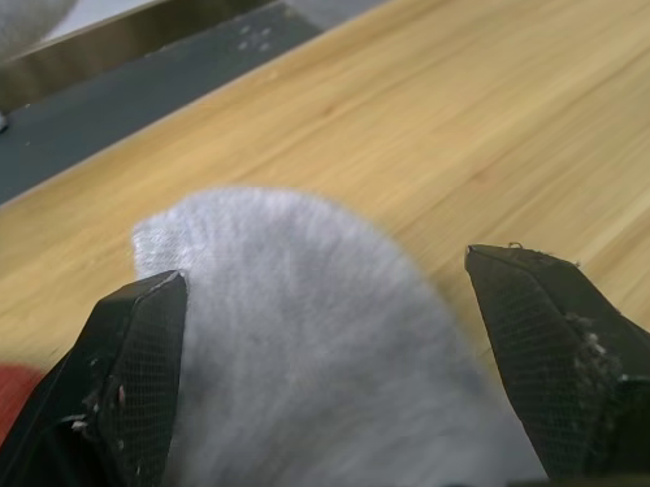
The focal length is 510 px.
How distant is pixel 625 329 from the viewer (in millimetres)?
69

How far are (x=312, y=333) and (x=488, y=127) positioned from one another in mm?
96

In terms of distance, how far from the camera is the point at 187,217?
119 mm

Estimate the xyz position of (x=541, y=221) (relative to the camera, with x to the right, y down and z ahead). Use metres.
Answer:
(0.059, -0.006, 0.142)

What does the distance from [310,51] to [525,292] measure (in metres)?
0.125

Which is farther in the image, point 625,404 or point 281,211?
point 281,211

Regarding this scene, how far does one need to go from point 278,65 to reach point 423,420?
0.411 ft

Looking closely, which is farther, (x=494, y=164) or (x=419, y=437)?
(x=494, y=164)

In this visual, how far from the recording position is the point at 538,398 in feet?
0.263

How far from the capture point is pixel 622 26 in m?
0.187

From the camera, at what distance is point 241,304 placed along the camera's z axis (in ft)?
0.337

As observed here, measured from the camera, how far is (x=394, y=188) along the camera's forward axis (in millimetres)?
146

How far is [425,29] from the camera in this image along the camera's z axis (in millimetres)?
183

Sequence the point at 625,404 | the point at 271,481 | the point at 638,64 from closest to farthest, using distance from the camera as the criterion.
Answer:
the point at 625,404, the point at 271,481, the point at 638,64

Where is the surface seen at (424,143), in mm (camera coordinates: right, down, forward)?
(30, -30, 156)

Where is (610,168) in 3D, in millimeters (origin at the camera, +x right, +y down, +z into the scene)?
(83, -22, 153)

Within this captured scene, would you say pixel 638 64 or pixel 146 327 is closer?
pixel 146 327

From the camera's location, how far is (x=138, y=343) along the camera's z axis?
0.246ft

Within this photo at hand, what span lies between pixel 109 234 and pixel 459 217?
93 mm

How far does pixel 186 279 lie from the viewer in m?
0.105

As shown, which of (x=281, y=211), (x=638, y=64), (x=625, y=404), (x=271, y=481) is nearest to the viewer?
(x=625, y=404)

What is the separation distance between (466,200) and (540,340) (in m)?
0.071
